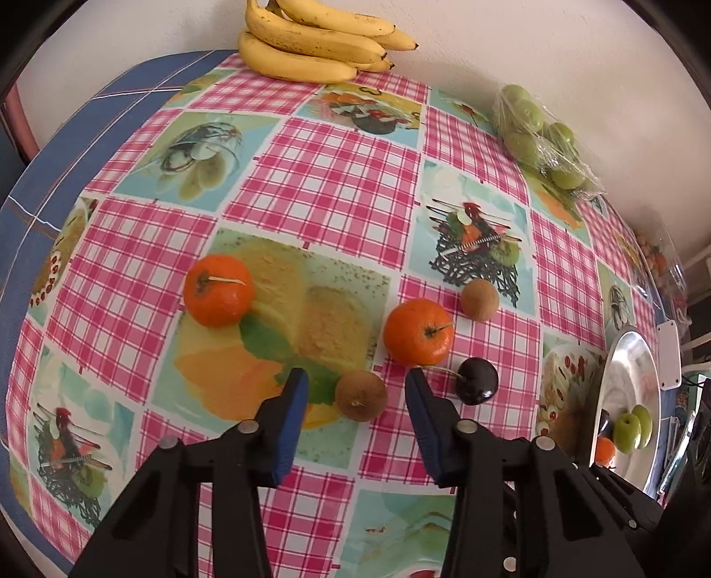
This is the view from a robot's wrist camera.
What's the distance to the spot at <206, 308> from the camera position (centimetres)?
Around 11.4 centimetres.
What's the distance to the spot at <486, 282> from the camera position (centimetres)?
Around 15.8 centimetres.
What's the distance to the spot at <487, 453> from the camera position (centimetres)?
Around 6.5 centimetres.
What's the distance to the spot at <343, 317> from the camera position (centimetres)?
Around 15.4 centimetres.
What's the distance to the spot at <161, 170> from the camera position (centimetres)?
Around 16.2 centimetres.
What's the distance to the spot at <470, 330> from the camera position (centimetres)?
Around 16.8 centimetres.
